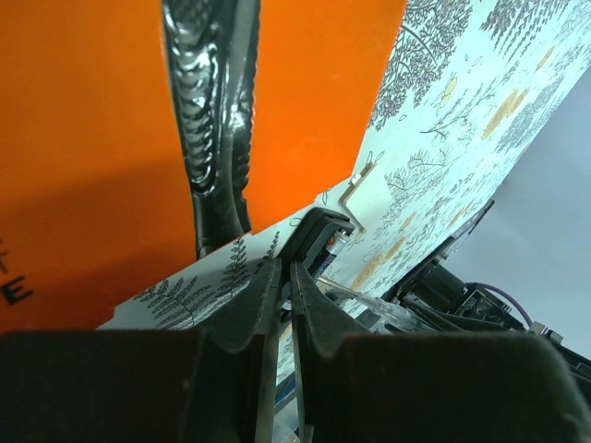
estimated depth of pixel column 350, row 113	0.076 m.
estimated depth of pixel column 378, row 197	0.190 m.
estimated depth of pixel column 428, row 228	0.386 m.
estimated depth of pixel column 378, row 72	0.074 m.
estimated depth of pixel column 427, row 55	0.139 m.
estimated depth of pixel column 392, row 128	0.157 m.
